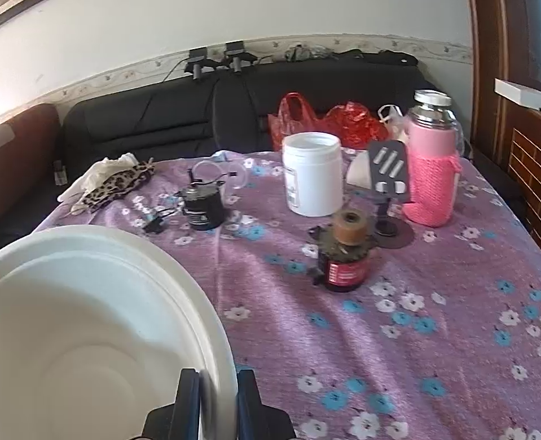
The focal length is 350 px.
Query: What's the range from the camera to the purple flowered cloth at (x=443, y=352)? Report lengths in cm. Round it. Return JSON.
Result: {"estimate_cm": 29}
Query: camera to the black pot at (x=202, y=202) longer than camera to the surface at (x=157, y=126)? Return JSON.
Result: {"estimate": false}
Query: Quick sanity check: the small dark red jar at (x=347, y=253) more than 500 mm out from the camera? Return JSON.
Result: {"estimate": false}
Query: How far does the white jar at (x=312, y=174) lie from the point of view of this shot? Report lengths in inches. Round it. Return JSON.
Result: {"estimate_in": 19}
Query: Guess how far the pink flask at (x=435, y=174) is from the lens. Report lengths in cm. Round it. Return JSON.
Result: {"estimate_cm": 43}
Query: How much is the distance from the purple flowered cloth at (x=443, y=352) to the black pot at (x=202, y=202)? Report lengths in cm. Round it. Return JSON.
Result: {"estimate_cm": 37}
